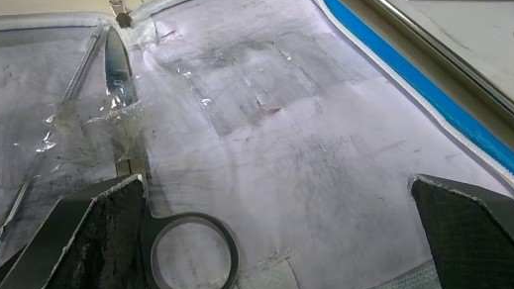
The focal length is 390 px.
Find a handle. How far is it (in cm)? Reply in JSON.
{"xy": [154, 229], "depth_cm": 9.8}
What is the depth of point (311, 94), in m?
0.131
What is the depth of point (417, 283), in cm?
9.0
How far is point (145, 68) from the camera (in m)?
0.137
